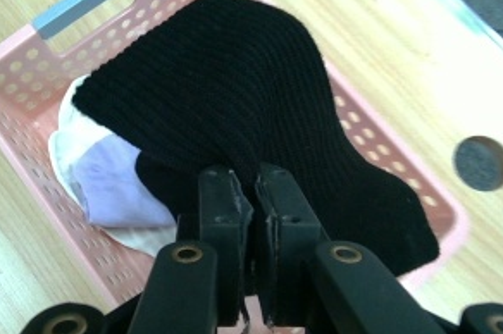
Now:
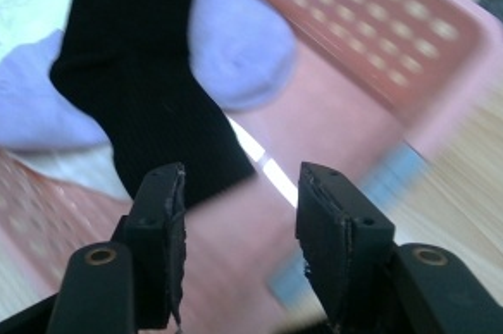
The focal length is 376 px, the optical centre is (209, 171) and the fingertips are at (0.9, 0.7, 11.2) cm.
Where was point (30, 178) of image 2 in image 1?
[110, 245]
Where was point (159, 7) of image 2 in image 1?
[210, 135]
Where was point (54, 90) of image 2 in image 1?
[137, 179]
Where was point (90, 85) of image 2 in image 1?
[164, 181]
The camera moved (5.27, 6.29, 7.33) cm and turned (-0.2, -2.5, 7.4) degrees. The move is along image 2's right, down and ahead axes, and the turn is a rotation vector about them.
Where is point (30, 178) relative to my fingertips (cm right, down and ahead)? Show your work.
Match in image 1: (110, 245)
Lens distortion: small
With the camera's turn undone = (110, 245) rotated by (0.2, 2.5, -7.4) degrees = (137, 254)
Disparity in x = 137 - 30 = 107 px
Pixels from centre = 137 - 209 = -72 px
Depth = (focal length × move right - pixels from centre × move ahead) / disparity = (376 × 5.27 - (-72) × 7.33) / 107 = (1981.52 - (-527.76)) / 107 = 2509.28 / 107 = 23.5 cm
Right of the camera = (x - centre x) × depth / focal length = (30 - 209) × 23.5 / 376 = -11.2 cm
Down from the camera = (y - centre y) × depth / focal length = (178 - 171) × 23.5 / 376 = 0.4 cm
Offset = (right, down, depth) - fingertips = (-11.2, 0.4, 23.5) - (0.9, 0.7, 11.2) = (-12.1, -0.3, 12.3) cm
Would the fingertips close on that exact spot? no
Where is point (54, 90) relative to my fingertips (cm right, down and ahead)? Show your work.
Match in image 1: (137, 179)
Lens distortion: small
With the camera's turn undone = (137, 179) rotated by (0.2, 2.5, -7.4) degrees = (155, 186)
Disparity in x = 155 - 54 = 101 px
Pixels from centre = 155 - 209 = -54 px
Depth = (focal length × move right - pixels from centre × move ahead) / disparity = (376 × 5.27 - (-54) × 7.33) / 101 = (1981.52 - (-395.82)) / 101 = 2377.34 / 101 = 23.5 cm
Right of the camera = (x - centre x) × depth / focal length = (54 - 209) × 23.5 / 376 = -9.7 cm
Down from the camera = (y - centre y) × depth / focal length = (90 - 171) × 23.5 / 376 = -5.1 cm
Offset = (right, down, depth) - fingertips = (-9.7, -5.1, 23.5) - (0.9, 0.7, 11.2) = (-10.6, -5.8, 12.3) cm
Would the fingertips close on that exact spot? no
